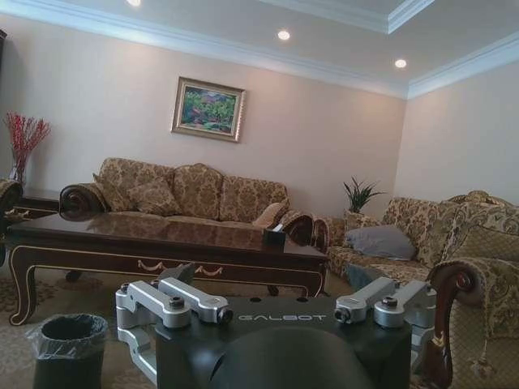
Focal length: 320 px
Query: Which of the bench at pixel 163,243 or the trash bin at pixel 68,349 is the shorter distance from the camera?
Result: The trash bin.
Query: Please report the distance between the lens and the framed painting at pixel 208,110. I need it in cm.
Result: 376.2 centimetres.
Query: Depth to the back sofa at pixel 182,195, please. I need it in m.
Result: 3.445 metres.
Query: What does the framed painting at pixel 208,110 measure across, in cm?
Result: 79.3 centimetres.
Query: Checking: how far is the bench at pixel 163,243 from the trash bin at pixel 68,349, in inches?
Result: 27.4 inches.
